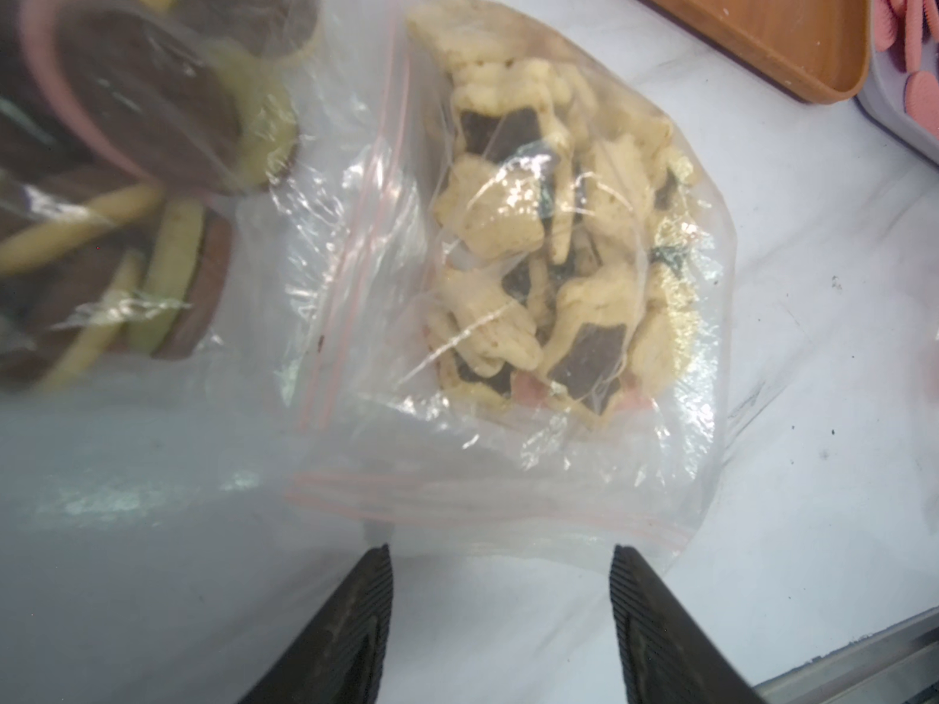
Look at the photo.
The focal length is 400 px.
From what the wrist cam shows, up or down to be dead-on the brown tray at (x=804, y=40)? Format: JSON -> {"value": "up"}
how far do the fingers have to go forward to get to the lilac tray at (x=914, y=134)
Measure in inches. Format: JSON -> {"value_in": 8.0}
Exercise: find the lateral displacement from the fingertips to the brown tray at (x=804, y=40). Measure in inches. Format: JSON Count right as positive. -> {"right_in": 6.0}
How far forward until the jaws are level with the brown tray at (x=804, y=40) (inches)? Format: JSON -> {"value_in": 7.2}
Please state the horizontal and vertical adjustment that aligns the gripper's axis with the lilac tray at (x=914, y=134). Measure in inches. Format: JSON Positive means right and down. -> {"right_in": 9.7, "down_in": -3.4}
